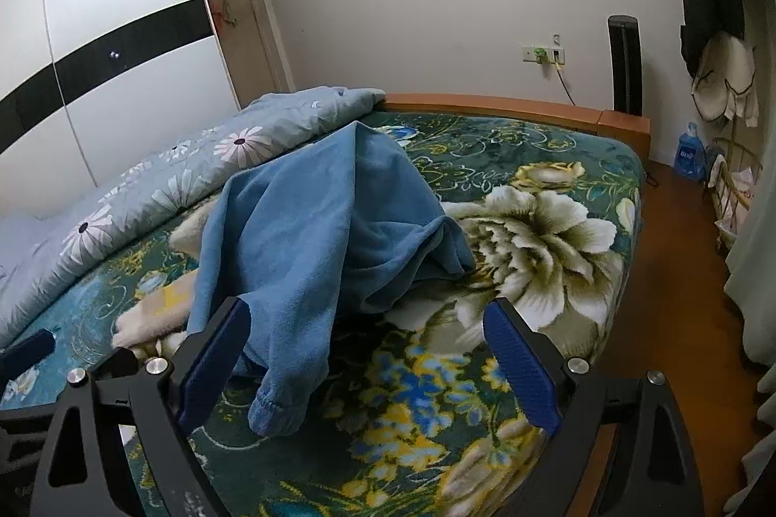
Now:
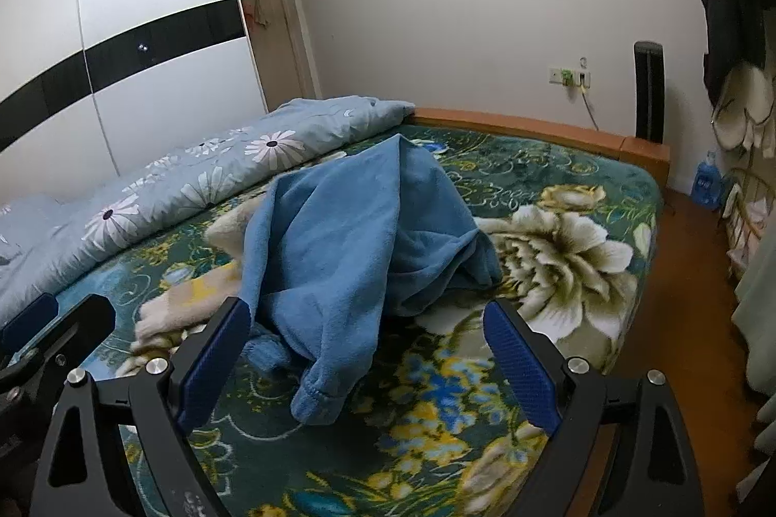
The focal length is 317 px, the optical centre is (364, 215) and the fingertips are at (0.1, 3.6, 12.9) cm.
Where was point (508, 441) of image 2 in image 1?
[488, 443]
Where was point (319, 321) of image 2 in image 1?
[266, 329]
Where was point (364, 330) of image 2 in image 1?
[314, 336]
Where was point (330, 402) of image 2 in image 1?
[286, 412]
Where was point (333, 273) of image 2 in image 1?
[285, 275]
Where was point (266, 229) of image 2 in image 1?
[219, 232]
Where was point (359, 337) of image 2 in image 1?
[307, 345]
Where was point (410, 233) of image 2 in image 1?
[370, 225]
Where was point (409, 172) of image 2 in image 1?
[368, 161]
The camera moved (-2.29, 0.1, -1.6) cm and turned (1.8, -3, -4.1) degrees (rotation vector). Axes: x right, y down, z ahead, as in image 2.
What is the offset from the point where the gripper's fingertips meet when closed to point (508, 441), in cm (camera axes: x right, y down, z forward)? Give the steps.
In image 1: (488, 443)
Lens distortion: too large to triangulate
Estimated depth ≈ 16.6 cm
Right of the camera ≈ 10.2 cm
Down from the camera ≈ 16.2 cm
From the fingertips = (right, down, depth) - fingertips = (10.2, 16.2, 16.6) - (0.1, 3.6, 12.9) = (10.1, 12.6, 3.7) cm
Is that point where the fingertips would close? no
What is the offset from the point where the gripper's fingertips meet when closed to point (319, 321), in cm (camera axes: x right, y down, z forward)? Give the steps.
In image 1: (266, 329)
Lens distortion: too large to triangulate
Estimated depth ≈ 19.4 cm
Right of the camera ≈ -2.9 cm
Down from the camera ≈ 6.8 cm
From the fingertips = (right, down, depth) - fingertips = (-2.9, 6.8, 19.4) - (0.1, 3.6, 12.9) = (-3.0, 3.2, 6.5) cm
Is that point where the fingertips would close? no
